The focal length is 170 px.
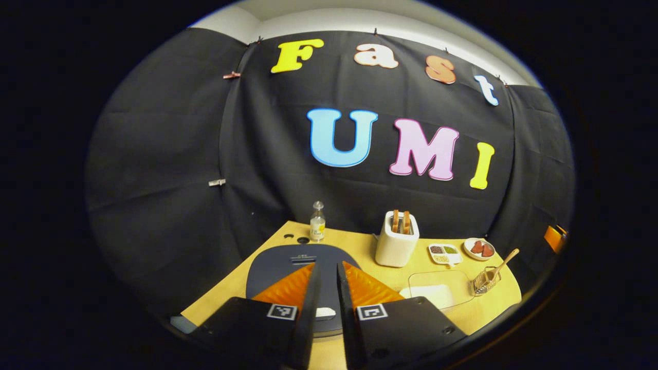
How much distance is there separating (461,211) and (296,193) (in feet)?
3.105

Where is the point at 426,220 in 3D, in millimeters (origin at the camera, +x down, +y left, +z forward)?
(196, -522, 754)

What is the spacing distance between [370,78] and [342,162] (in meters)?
0.536

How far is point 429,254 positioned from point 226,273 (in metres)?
1.180

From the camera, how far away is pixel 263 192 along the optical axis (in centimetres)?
82.5

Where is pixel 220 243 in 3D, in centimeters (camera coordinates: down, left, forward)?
(38.1, 65.5, 77.3)

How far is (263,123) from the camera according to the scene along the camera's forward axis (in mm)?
734

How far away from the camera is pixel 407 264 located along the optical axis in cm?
53.0

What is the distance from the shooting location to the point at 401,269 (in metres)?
0.508

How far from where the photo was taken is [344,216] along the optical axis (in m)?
0.812

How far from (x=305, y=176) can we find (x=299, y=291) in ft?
2.342

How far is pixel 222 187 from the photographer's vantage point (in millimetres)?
800

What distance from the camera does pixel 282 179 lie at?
0.788m

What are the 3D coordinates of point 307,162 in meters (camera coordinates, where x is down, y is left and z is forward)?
(-0.138, 0.107, 0.776)

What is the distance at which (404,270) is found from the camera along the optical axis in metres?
0.500

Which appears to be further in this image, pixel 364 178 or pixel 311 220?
pixel 364 178

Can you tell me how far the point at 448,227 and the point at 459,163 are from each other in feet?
1.366

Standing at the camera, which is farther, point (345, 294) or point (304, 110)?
point (304, 110)

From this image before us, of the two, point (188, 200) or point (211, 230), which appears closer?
point (188, 200)

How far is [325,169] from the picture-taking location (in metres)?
0.773

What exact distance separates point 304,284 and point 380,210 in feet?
2.400
